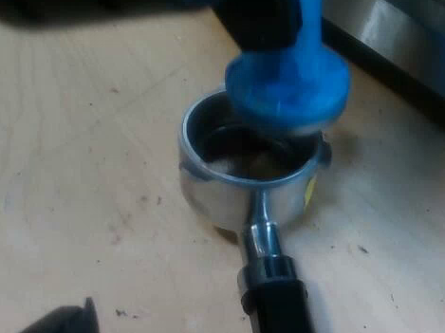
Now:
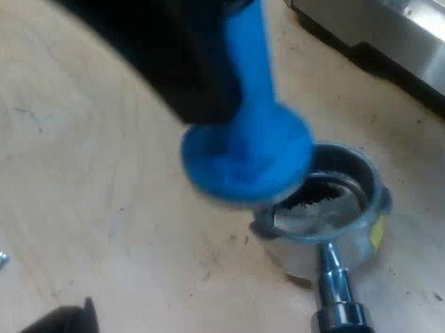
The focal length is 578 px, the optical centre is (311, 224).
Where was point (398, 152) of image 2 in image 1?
hidden
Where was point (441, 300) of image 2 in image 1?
[366, 252]
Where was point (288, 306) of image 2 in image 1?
[207, 267]
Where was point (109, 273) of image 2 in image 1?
[5, 242]
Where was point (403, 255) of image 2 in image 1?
[327, 209]
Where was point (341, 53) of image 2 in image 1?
hidden
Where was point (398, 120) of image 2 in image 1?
hidden
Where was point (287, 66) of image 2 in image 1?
[200, 21]
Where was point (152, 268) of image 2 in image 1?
[54, 235]
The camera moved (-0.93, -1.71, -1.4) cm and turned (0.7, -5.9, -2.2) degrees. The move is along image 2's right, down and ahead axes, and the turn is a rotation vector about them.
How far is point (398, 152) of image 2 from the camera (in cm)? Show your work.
In image 1: hidden, so can't triangulate
Depth ~ 30.8 cm
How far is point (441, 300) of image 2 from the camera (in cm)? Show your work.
In image 1: (366, 252)
Lens distortion: small
Without the rotation = (366, 252) rotated by (-0.7, 5.9, 2.2) degrees = (426, 263)
Disparity in y = 263 - 300 = -37 px
Pixels from centre = 263 - 224 = 39 px
Depth = (focal length * move down - pixels from centre * move ahead) / disparity = (578 * (-1.71) - 39 * (-1.4)) / (-37) = (-988.38 - (-54.6)) / (-37) = -933.78 / (-37) = 25.2 cm
